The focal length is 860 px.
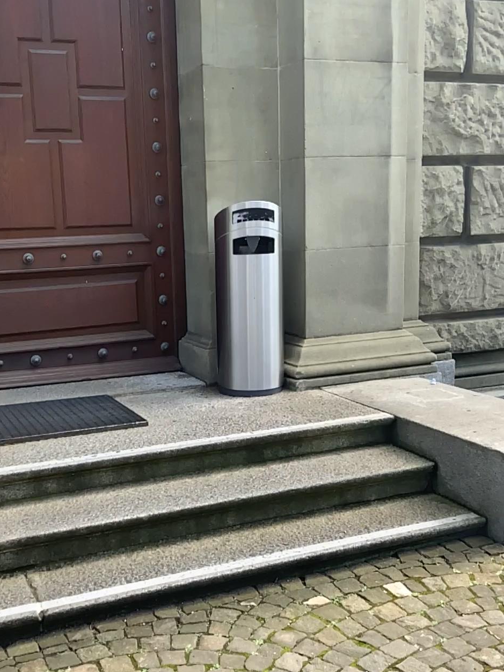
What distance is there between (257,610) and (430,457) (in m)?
1.42

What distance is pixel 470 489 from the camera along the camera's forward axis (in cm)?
380

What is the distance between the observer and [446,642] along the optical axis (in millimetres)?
2787

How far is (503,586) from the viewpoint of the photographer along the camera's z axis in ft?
10.5

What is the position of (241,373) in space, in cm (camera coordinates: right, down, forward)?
(-6, 20, 468)

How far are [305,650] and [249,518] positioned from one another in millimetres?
893

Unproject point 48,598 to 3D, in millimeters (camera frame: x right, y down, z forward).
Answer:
(-709, 913, 2934)

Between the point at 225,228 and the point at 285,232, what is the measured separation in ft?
1.33

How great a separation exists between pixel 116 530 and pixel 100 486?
242 millimetres

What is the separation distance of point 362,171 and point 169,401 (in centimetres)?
177

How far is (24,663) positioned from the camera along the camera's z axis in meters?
2.70

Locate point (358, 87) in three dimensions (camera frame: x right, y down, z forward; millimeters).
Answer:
(597, -1399, 4925)

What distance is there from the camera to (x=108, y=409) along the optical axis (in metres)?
4.24

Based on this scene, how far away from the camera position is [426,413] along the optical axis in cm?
413

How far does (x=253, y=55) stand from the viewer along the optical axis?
490 cm

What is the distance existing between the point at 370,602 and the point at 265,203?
99.0 inches

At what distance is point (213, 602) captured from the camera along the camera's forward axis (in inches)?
122

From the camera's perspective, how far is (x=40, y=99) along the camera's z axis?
16.0ft
